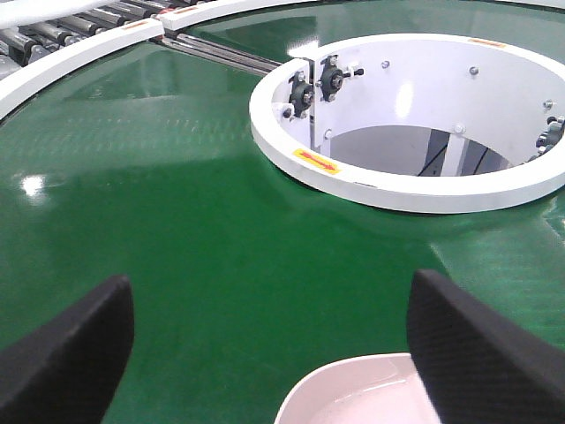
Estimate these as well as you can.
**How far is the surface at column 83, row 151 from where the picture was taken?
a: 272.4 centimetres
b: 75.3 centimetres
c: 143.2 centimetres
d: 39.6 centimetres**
b

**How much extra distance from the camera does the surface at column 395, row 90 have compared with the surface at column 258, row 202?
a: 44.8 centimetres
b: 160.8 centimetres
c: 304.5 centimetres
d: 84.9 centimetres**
a

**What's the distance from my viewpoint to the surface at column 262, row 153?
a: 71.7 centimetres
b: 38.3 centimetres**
a

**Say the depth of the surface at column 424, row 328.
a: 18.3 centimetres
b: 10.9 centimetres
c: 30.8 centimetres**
b

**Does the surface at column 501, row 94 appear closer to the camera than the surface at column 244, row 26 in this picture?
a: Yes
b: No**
a

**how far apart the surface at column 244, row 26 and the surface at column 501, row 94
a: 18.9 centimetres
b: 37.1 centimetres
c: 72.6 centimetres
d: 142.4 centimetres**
c

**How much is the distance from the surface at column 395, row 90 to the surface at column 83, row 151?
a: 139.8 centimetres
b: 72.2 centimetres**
b

